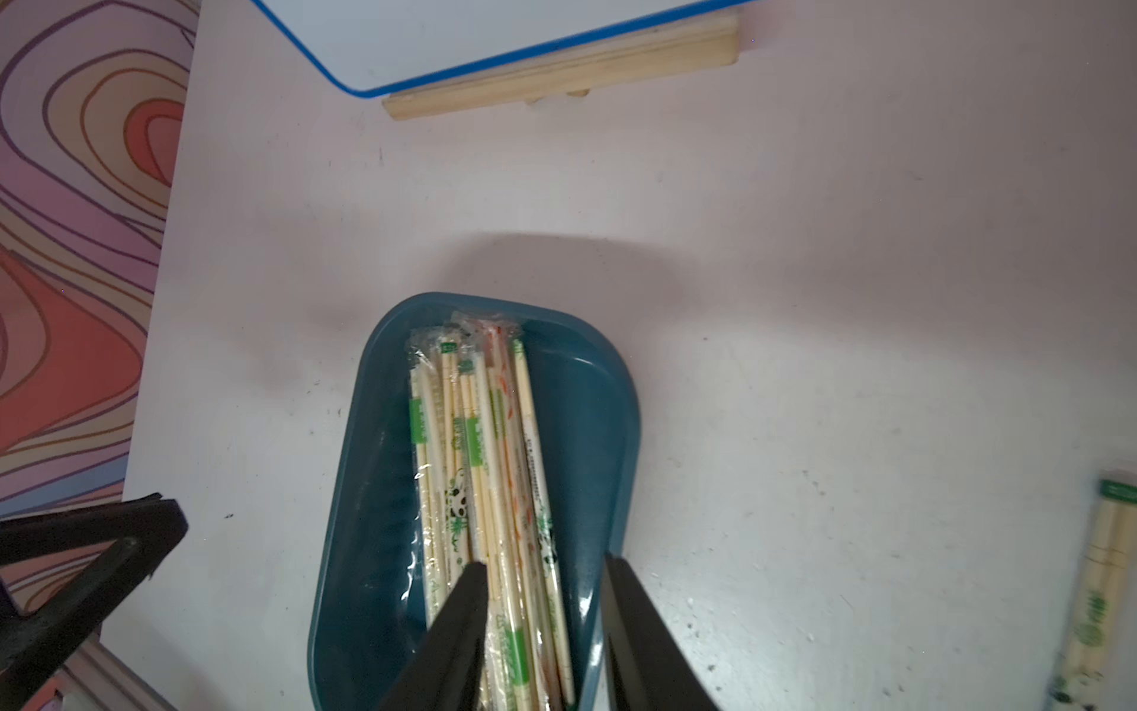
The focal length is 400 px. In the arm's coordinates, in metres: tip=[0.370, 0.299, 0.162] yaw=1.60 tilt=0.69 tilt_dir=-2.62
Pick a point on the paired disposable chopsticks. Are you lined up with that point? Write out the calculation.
Paired disposable chopsticks: at (486, 455)
Going straight down, the gripper lands at: (645, 483)
Gap right in the image ~ -0.091 m
Gap up in the image ~ 0.014 m
Image right, in the arm's axes = (cos(yaw), sin(yaw)) = (cos(1.60), sin(1.60)) = (-0.029, 1.000)
Image up, in the arm's axes = (-sin(yaw), cos(yaw)) = (-1.000, -0.029)
Move = gap right * image right + gap up * image up = -0.091 * (-0.029, 1.000) + 0.014 * (-1.000, -0.029) = (-0.011, -0.091) m
Goal = tip + move = (0.370, 0.299) + (-0.011, -0.091) = (0.359, 0.208) m
Length of the move = sqrt((-0.011)**2 + (-0.091)**2) = 0.092 m
Lined up (within 0.02 m)? 0.092 >= 0.02, so no
